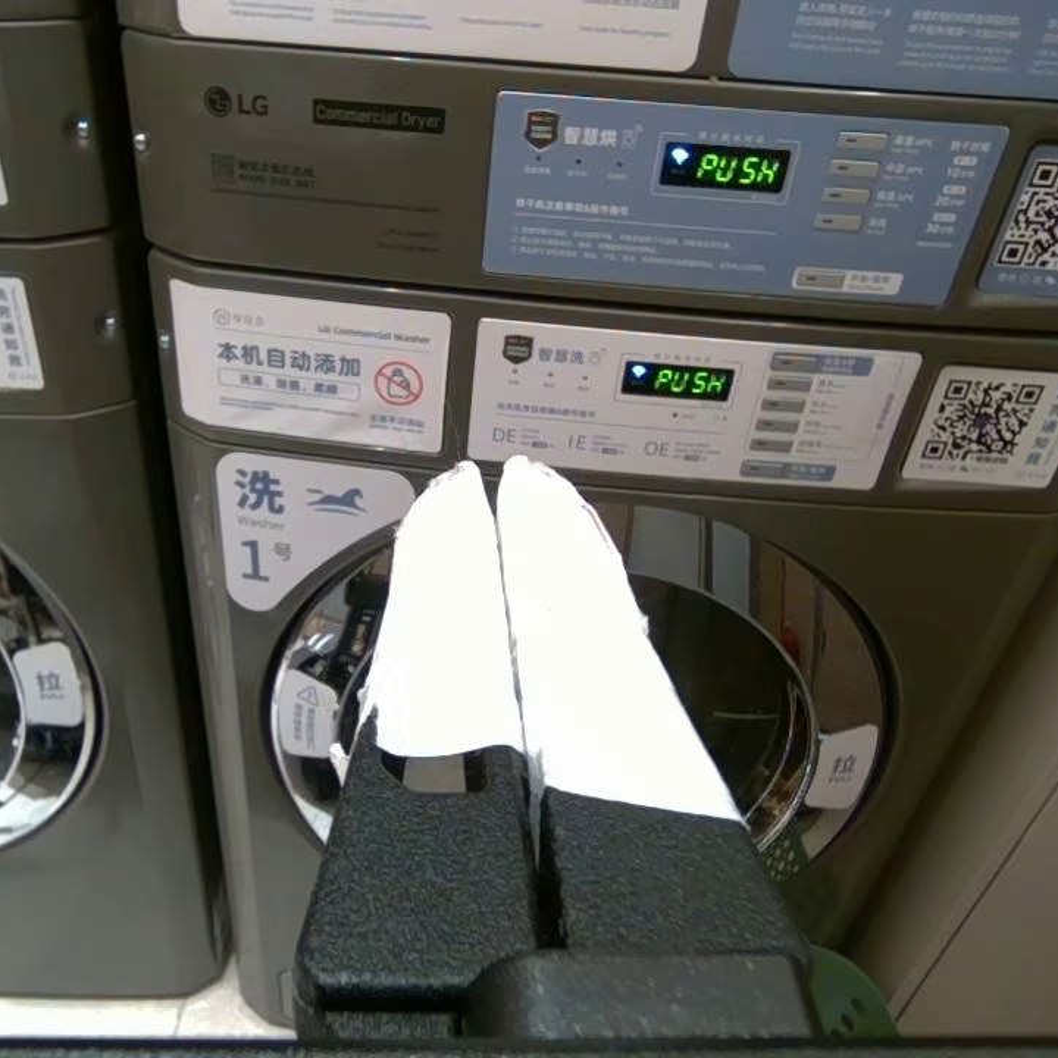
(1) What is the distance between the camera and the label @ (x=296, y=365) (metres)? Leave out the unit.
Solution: 0.652
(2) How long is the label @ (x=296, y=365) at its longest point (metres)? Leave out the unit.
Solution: 0.189
